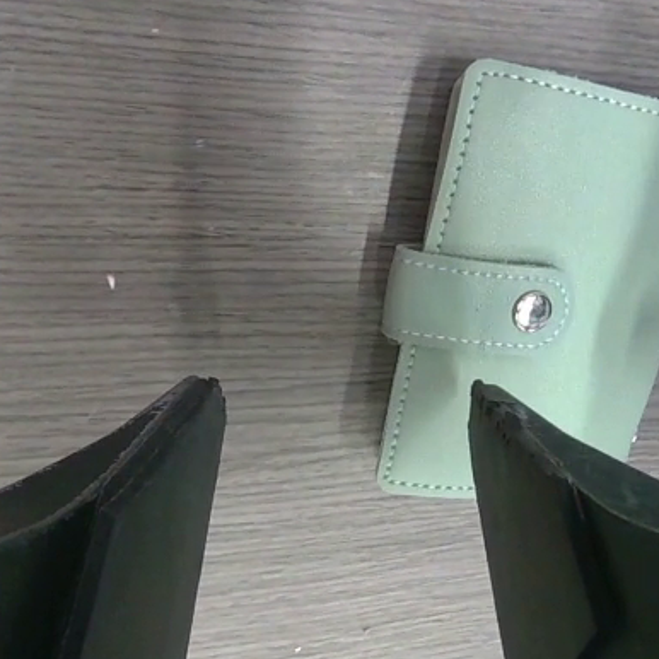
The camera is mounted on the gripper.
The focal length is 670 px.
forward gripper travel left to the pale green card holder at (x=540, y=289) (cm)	2
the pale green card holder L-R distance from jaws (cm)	5 to the right
